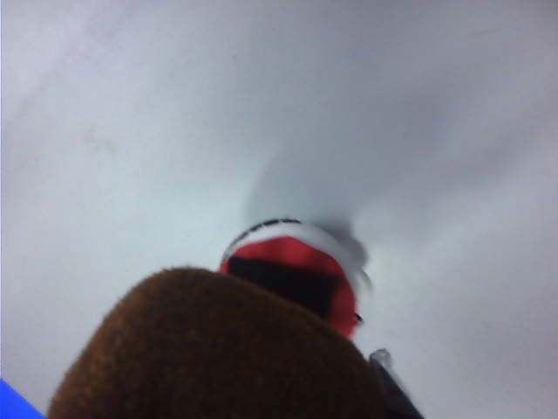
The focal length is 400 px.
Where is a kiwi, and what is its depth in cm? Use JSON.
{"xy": [219, 358], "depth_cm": 6.9}
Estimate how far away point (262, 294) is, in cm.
8.8
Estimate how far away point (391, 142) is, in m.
0.165
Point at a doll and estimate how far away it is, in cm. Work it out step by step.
Position in the image: (293, 275)
Edge pixels: (241, 234), (358, 295)
Size in pixels = √((358 − 241)² + (295 − 234)²) = 132 px
Physical size ≈ 4.6 cm
Depth = focal length × physical size ÷ size in pixels = 400 × 4.6 ÷ 132 = 13.9 cm
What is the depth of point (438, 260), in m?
0.174
